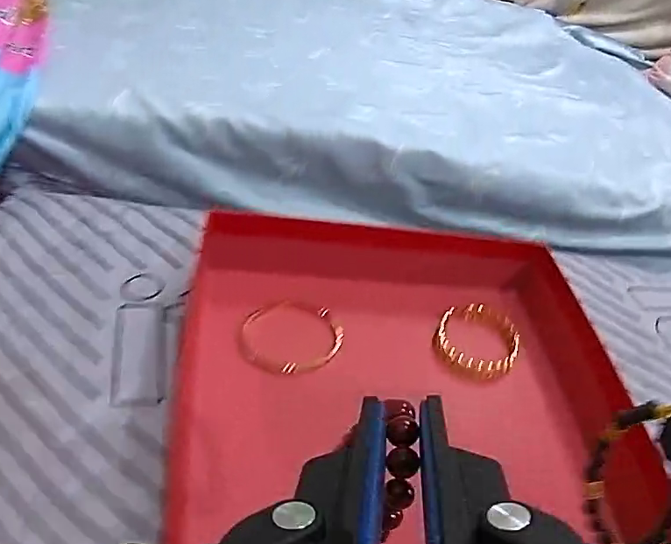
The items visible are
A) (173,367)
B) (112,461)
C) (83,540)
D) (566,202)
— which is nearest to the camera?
(83,540)

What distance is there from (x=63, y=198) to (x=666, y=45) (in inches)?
52.07

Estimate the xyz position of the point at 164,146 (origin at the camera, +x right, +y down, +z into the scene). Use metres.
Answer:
(-0.155, -0.111, 0.457)

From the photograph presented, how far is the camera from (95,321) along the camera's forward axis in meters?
0.31

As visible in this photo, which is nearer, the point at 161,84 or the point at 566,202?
the point at 161,84

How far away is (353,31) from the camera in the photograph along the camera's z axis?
72.6cm

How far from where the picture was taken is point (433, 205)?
0.51 m

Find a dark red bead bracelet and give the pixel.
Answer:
[401,461]

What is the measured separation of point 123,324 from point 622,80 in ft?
3.40

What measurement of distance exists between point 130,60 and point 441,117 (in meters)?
0.34

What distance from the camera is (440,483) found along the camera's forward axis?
0.09 metres

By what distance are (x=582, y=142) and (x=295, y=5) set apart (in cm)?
48.4

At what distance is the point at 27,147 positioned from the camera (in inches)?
17.12

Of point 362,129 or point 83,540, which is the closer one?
point 83,540

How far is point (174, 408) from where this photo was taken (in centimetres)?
22.1

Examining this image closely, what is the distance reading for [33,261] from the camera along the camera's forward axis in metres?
0.34

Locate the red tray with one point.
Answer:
[261,456]

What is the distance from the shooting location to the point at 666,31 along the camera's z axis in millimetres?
1042

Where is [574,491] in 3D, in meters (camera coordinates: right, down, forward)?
(0.134, 0.128, 0.269)
